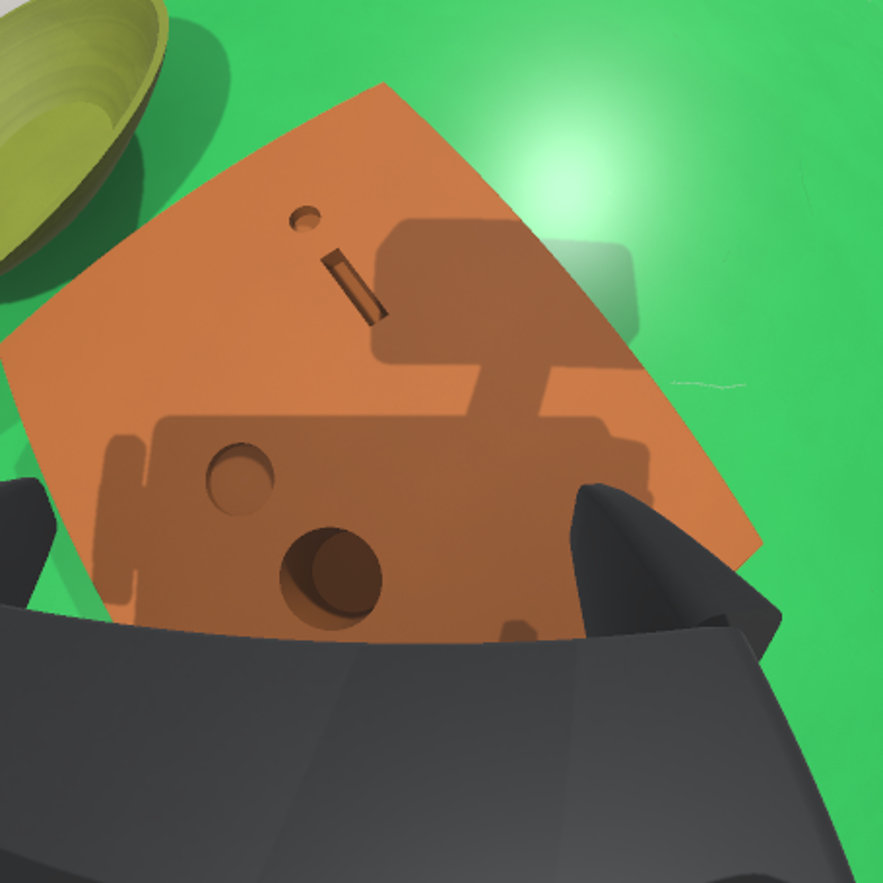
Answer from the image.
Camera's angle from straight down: 10°
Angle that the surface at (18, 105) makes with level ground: 42°
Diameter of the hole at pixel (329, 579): 1 inch
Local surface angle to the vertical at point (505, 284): 90°
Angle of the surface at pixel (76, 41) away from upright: 44°
